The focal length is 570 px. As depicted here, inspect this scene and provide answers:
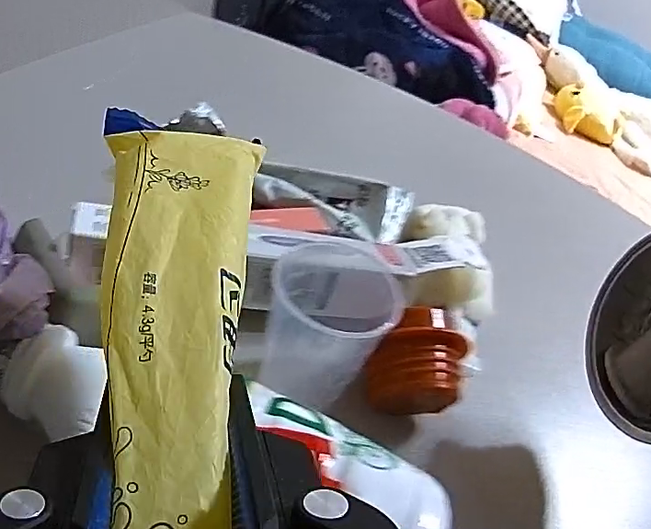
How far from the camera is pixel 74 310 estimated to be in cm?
17.6

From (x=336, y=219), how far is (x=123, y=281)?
0.188 meters

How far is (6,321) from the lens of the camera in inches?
5.96

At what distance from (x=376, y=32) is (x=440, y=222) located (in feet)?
1.310

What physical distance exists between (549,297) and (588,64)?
151.7cm

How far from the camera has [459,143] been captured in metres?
0.434

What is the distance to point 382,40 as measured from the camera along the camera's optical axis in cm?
61.2

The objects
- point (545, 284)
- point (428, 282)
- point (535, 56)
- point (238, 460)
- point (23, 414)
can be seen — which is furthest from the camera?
point (535, 56)

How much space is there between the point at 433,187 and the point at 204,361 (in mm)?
293

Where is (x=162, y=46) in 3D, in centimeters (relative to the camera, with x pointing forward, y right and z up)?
(44.3, -13.1, 18.6)

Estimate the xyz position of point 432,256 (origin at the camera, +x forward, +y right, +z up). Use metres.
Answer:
(0.255, 0.049, 0.004)

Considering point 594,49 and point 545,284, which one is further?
point 594,49

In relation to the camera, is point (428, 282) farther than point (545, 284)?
No

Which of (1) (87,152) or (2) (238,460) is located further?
(1) (87,152)

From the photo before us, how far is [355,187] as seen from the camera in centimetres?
30.4

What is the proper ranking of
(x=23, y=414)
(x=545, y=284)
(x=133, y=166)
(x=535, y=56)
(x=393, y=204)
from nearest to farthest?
1. (x=133, y=166)
2. (x=23, y=414)
3. (x=393, y=204)
4. (x=545, y=284)
5. (x=535, y=56)

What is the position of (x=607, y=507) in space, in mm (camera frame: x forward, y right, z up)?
(216, 133, -104)

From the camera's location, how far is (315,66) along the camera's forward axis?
0.478m

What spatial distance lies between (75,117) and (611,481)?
1.196 feet

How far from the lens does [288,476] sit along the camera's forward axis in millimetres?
91

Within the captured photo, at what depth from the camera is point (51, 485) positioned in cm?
7.7

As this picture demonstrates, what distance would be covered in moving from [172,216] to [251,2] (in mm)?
575

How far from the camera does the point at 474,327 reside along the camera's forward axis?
0.276 meters
